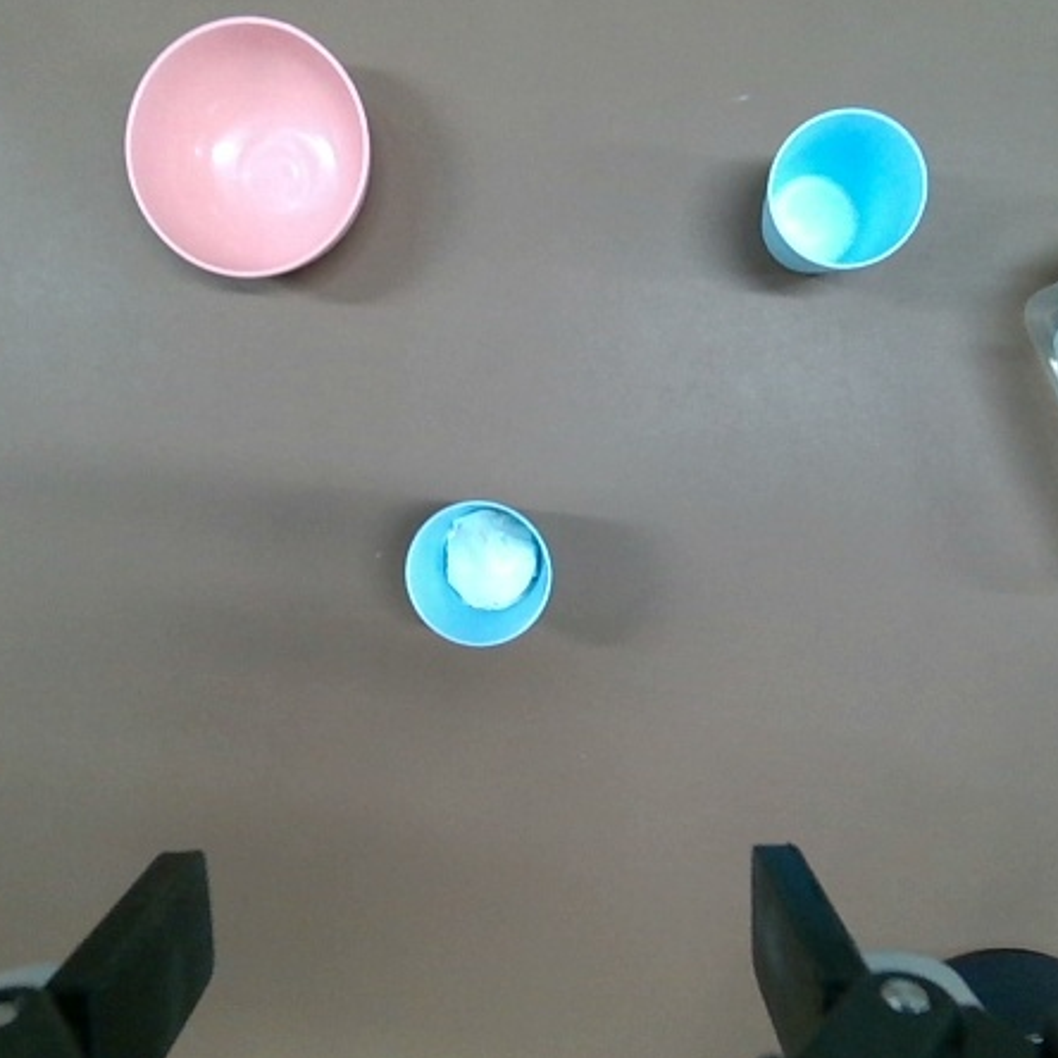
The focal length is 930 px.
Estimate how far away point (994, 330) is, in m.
0.531
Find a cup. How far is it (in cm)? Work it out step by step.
Location: (849, 184)
Edges: (844, 108), (844, 268)
Apparent size = 268 - 108 = 160 px
Actual size ≈ 8.7 cm
Depth = focal length · actual size / apparent size = 930 · 8.7 / 160 = 50.6 cm
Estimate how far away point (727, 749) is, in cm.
57.1
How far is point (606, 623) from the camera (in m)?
0.567
